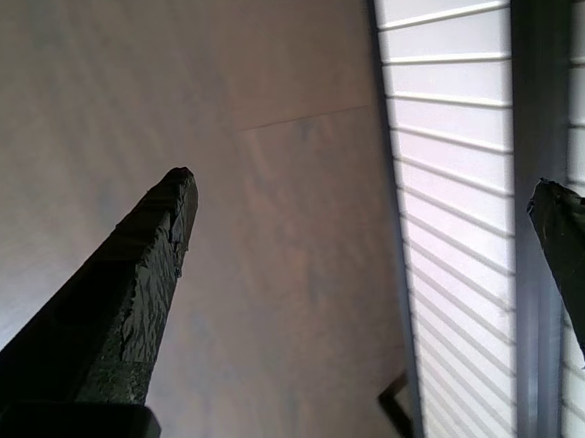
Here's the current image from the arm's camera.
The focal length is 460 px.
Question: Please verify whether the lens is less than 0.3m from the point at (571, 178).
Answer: yes

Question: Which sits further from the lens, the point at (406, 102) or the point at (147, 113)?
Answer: the point at (147, 113)

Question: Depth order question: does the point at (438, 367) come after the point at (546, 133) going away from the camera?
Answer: yes

